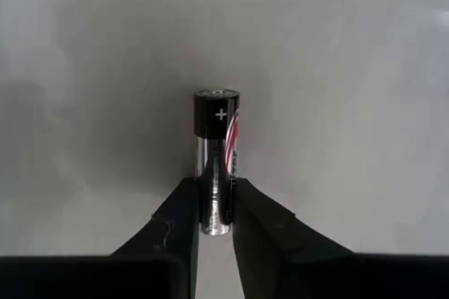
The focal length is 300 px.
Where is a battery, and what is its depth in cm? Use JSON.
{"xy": [215, 101], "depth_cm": 8.6}
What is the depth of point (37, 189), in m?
0.100
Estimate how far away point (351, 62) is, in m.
0.106
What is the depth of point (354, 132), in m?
0.117
